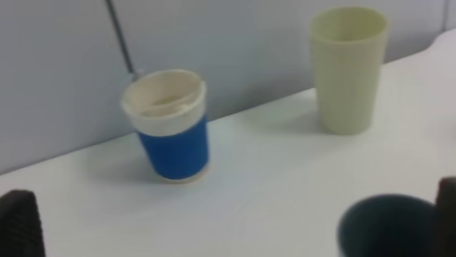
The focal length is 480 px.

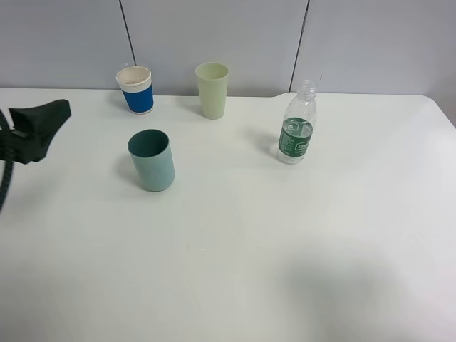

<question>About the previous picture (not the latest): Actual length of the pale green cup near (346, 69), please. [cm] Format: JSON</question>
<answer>{"result_cm": 13.9}</answer>
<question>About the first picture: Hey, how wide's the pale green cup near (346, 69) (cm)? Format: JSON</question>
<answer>{"result_cm": 6.6}</answer>
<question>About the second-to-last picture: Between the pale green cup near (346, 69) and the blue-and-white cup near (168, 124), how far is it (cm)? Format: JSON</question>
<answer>{"result_cm": 18.8}</answer>
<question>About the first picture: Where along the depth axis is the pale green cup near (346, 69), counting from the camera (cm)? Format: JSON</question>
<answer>{"result_cm": 49.0}</answer>
